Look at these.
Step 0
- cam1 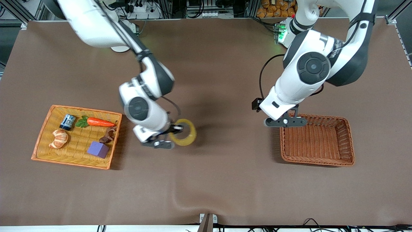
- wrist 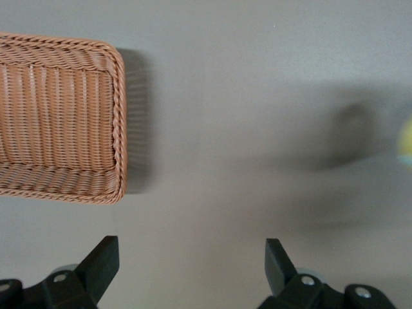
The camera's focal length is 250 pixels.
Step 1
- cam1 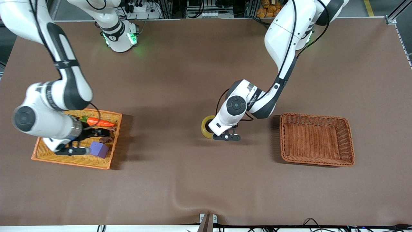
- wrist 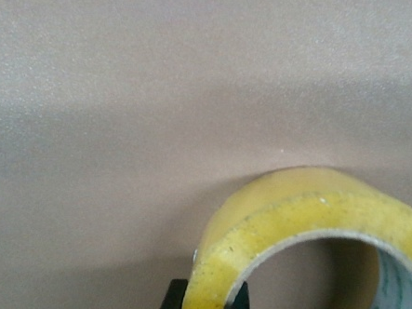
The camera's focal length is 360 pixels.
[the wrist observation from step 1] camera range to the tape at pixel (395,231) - 11.8 cm.
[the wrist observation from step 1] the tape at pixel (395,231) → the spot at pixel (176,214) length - 9.2 cm.
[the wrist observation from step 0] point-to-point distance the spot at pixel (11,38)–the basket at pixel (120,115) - 17.8 cm.
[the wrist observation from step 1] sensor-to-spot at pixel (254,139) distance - 16.2 cm.
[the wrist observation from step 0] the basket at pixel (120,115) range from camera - 36.3 cm.
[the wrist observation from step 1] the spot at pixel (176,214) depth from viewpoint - 16.6 cm.
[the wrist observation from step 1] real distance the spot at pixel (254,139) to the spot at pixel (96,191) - 7.4 cm.
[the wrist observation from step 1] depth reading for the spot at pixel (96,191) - 16.3 cm.
